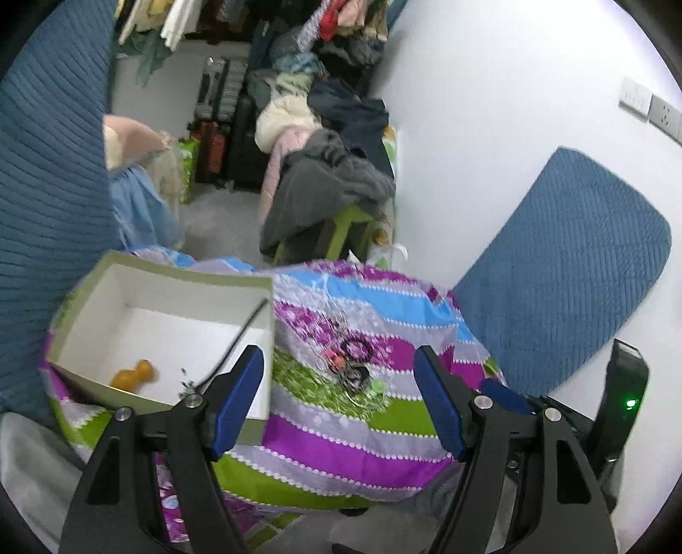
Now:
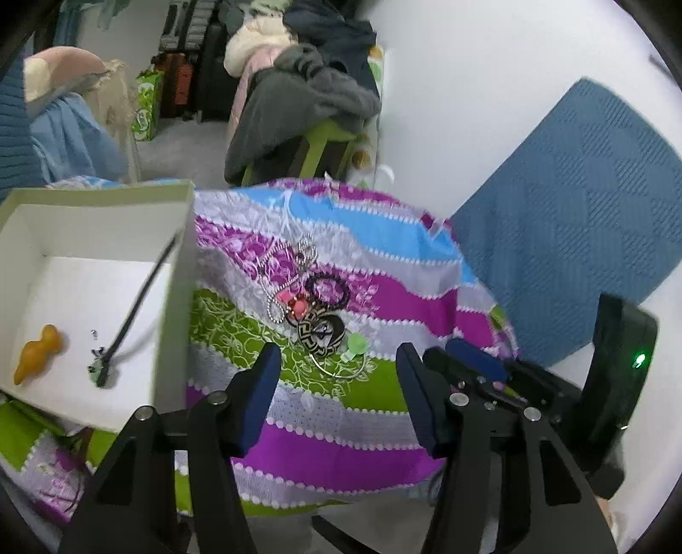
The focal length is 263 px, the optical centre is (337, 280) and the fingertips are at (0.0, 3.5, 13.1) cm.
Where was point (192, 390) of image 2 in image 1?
[272, 414]
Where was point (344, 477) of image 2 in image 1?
[368, 475]
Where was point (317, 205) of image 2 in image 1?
[347, 285]
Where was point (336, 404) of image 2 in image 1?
[363, 425]
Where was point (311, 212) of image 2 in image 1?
[343, 291]
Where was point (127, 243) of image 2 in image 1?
[215, 311]
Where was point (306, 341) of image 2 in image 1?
[344, 383]
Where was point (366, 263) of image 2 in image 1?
[384, 330]
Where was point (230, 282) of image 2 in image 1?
[290, 342]
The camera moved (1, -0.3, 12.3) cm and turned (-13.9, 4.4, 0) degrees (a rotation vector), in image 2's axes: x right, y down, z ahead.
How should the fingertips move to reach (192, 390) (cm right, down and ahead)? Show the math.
In image 1: (272, 414)
Lens distortion: too large to triangulate
Depth by eye ≈ 17.6 cm
Right of the camera ≈ -11.9 cm
Down from the camera ≈ 8.9 cm
Offset = (right, down, depth) − fingertips = (-11.9, 8.9, 17.6) − (0.0, 3.5, 13.1) = (-11.9, 5.4, 4.5) cm
Between the fingers? no
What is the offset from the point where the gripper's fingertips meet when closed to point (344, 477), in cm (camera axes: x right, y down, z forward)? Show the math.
In image 1: (368, 475)
Lens distortion: too large to triangulate
Depth by eye ≈ 17.9 cm
Right of the camera ≈ 0.6 cm
Down from the camera ≈ 16.9 cm
Offset = (right, down, depth) − fingertips = (0.6, 16.9, 17.9) − (0.0, 3.5, 13.1) = (0.6, 13.4, 4.8) cm
Between the fingers? no
